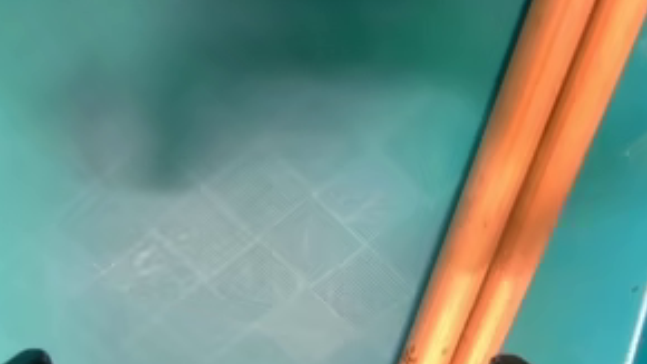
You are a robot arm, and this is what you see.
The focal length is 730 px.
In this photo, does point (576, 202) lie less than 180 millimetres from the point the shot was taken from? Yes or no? Yes.
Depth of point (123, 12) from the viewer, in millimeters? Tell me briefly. About 108 millimetres.
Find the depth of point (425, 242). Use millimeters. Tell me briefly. About 124 millimetres.
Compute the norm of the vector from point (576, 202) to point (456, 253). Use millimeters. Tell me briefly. 21 millimetres or so.
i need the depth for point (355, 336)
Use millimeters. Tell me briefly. Looks like 133 millimetres.
